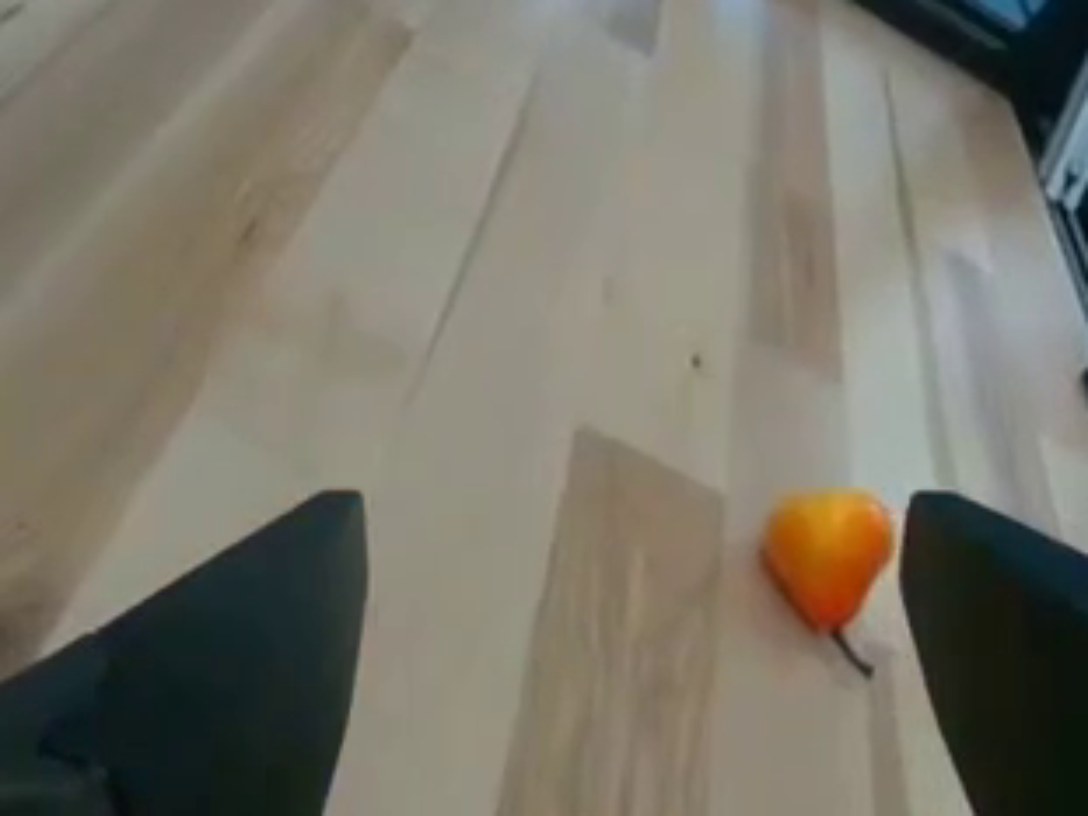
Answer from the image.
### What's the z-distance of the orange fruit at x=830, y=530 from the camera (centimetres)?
28.4 centimetres.

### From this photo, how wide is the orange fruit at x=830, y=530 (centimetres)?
3.0 centimetres.

